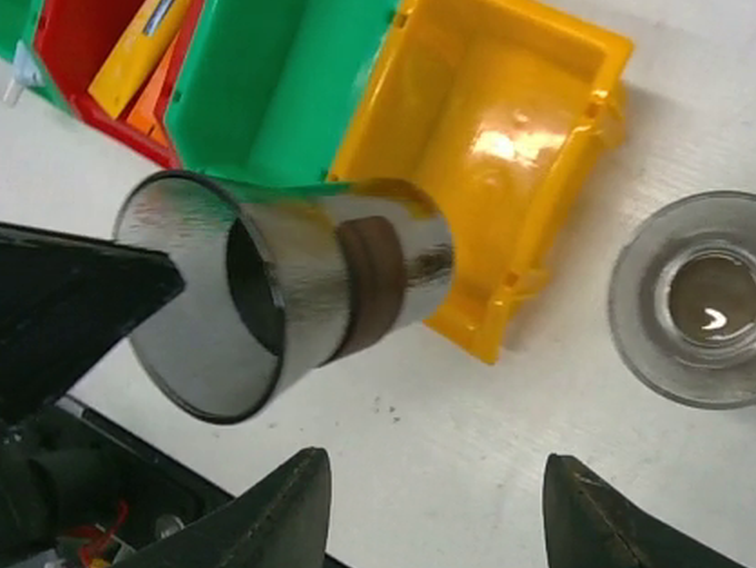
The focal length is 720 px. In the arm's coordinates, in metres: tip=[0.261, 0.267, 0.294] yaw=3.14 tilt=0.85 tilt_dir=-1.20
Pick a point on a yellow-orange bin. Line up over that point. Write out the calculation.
Yellow-orange bin: at (494, 104)
Spot straight below the gripper: (629, 365)
Error right in the image ~ -0.082 m
Error up in the image ~ 0.154 m
Image right, in the arm's axes = (cos(yaw), sin(yaw)) = (cos(3.14), sin(3.14)) = (-1.000, 0.002)
Image up, in the arm's axes = (-sin(yaw), cos(yaw)) = (-0.002, -1.000)
Move = error right * image right + error up * image up = -0.082 * (-1.000, 0.002) + 0.154 * (-0.002, -1.000) = (0.082, -0.154) m
Goal = tip + move = (0.261, 0.267) + (0.082, -0.154) = (0.343, 0.113) m
Distance to move = sqrt(0.082**2 + (-0.154)**2) = 0.174 m
Already lined up (within 0.02 m)? 0.174 >= 0.02, so no
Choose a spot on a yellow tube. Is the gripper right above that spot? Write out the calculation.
Yellow tube: at (151, 31)
Spot straight below the gripper: (629, 365)
Error right in the image ~ -0.307 m
Error up in the image ~ 0.214 m
Image right, in the arm's axes = (cos(yaw), sin(yaw)) = (cos(3.14), sin(3.14)) = (-1.000, 0.002)
Image up, in the arm's axes = (-sin(yaw), cos(yaw)) = (-0.002, -1.000)
Move = error right * image right + error up * image up = -0.307 * (-1.000, 0.002) + 0.214 * (-0.002, -1.000) = (0.307, -0.215) m
Goal = tip + move = (0.261, 0.267) + (0.307, -0.215) = (0.568, 0.052) m
Distance to move = sqrt(0.307**2 + (-0.215)**2) = 0.375 m
Lined up (within 0.02 m)? 0.375 >= 0.02, so no
